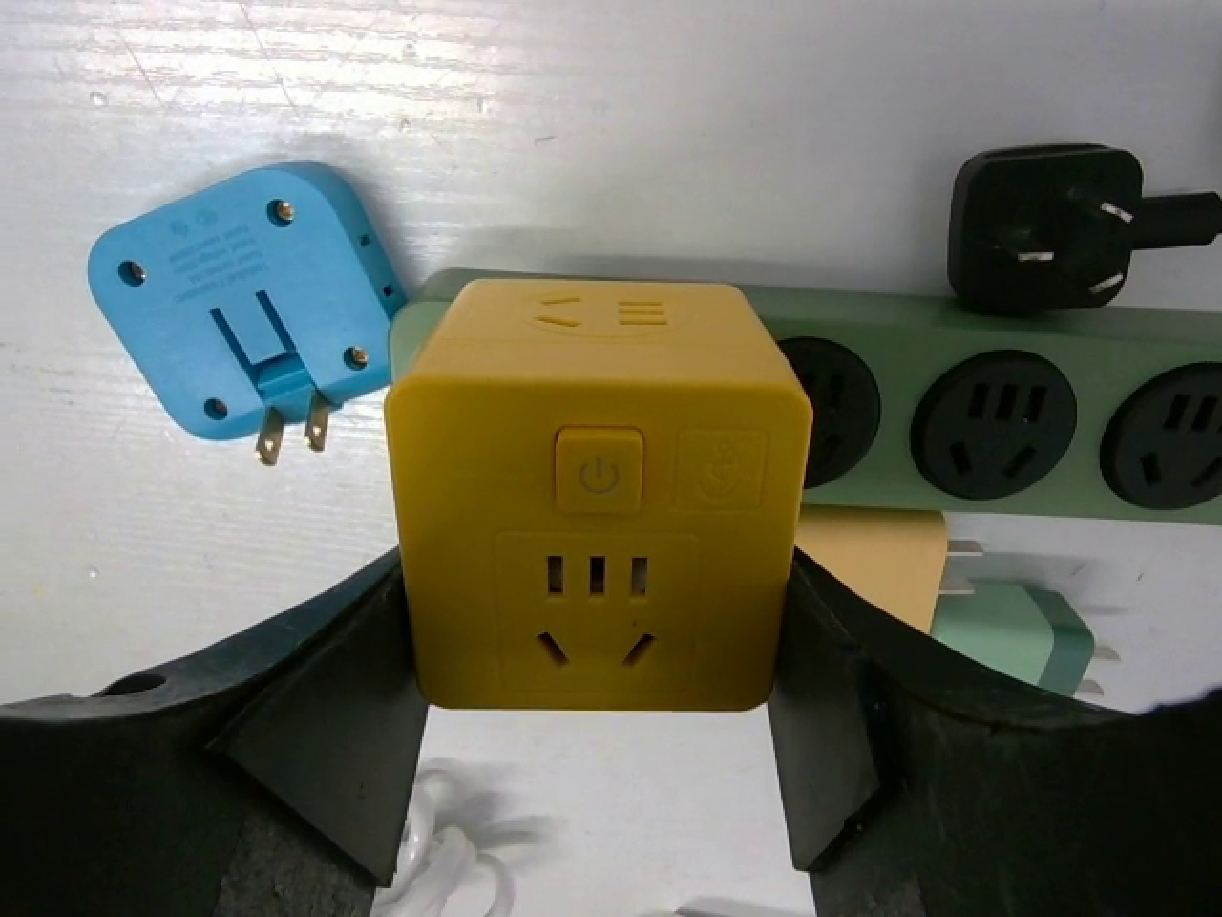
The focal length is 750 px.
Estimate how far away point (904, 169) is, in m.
0.17
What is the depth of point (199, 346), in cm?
17.8
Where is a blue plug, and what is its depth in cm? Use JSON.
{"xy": [252, 297], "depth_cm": 17.3}
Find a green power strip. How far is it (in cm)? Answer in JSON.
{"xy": [909, 339], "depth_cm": 16.4}
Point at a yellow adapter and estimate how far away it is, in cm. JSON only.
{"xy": [600, 438], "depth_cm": 10.0}
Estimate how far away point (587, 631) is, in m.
0.11
